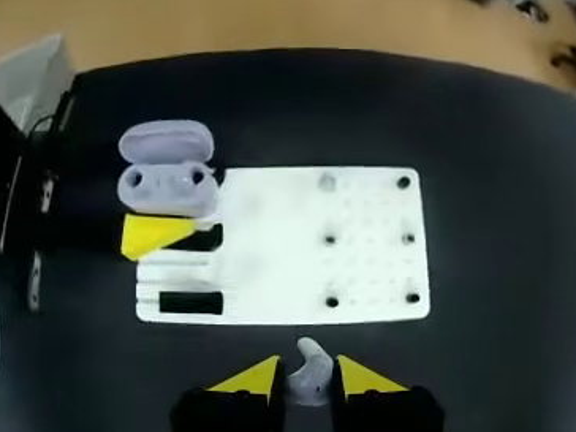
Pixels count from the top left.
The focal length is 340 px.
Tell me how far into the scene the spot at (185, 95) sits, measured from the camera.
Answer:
15.3 inches
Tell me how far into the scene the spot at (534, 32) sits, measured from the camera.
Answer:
54.8 inches
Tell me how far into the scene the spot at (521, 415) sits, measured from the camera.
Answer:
10.6 inches
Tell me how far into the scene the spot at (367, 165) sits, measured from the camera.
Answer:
14.0 inches
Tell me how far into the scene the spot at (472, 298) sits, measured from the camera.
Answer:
12.2 inches
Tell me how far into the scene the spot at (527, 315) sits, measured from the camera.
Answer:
11.9 inches
